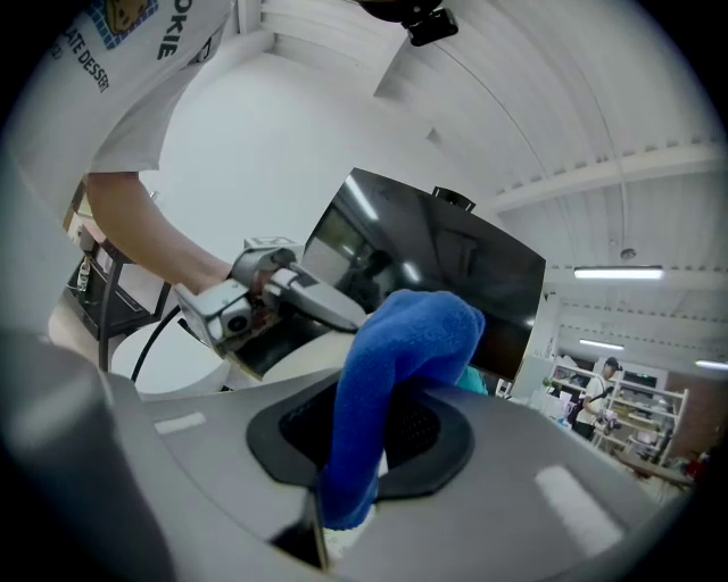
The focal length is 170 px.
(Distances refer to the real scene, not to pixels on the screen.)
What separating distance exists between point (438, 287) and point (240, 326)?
73.9 centimetres

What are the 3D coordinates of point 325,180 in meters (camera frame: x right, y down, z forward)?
(-0.291, -0.807, 1.170)

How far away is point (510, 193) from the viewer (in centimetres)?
147.4

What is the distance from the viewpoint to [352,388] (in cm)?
7.4

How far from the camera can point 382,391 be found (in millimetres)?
74

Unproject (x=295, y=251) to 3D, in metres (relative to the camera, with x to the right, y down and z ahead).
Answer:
(-0.083, -0.041, 0.197)

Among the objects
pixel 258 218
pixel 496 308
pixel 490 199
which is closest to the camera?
pixel 496 308

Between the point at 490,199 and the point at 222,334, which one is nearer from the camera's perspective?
the point at 222,334

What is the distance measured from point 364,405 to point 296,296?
0.110m

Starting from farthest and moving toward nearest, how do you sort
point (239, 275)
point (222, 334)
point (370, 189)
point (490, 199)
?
point (490, 199), point (370, 189), point (239, 275), point (222, 334)

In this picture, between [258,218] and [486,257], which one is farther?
[258,218]

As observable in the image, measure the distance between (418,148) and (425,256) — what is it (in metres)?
1.389

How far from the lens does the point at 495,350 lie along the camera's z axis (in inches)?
26.14

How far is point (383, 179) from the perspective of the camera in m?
0.829

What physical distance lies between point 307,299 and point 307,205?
1.219m

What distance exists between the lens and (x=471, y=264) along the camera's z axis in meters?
0.731

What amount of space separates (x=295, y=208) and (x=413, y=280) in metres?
0.967

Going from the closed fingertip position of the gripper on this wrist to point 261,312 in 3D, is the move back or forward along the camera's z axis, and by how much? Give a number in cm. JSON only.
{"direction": "forward", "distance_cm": 5.9}

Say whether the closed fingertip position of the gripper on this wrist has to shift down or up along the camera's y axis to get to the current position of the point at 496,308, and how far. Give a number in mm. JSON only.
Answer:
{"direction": "down", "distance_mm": 55}

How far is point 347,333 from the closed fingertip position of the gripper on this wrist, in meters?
0.044

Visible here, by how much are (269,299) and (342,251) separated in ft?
2.089

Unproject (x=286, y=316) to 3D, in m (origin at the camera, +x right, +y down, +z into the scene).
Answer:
(-0.085, 0.033, 0.176)

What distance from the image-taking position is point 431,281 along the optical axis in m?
0.731

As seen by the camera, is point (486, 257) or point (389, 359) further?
point (486, 257)

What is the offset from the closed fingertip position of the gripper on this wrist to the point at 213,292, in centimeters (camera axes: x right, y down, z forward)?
(-13.6, -4.7, 2.5)

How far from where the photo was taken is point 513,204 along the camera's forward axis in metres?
1.441

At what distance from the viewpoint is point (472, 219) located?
0.767 meters
